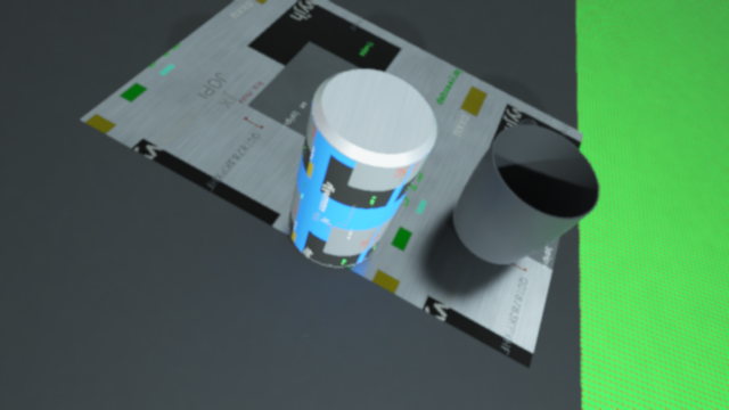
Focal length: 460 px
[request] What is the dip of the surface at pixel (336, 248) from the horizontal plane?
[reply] 90 degrees
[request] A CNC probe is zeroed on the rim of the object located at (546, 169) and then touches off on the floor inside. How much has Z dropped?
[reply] 3in
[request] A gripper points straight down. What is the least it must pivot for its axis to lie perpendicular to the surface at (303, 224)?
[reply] 90 degrees
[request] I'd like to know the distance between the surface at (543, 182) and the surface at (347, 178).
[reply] 8in
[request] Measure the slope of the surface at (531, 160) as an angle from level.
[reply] 88 degrees
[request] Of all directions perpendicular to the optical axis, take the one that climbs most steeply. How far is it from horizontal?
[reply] 36 degrees
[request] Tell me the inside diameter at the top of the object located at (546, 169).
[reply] 3in
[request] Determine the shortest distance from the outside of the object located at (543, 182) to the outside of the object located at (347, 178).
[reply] 2in
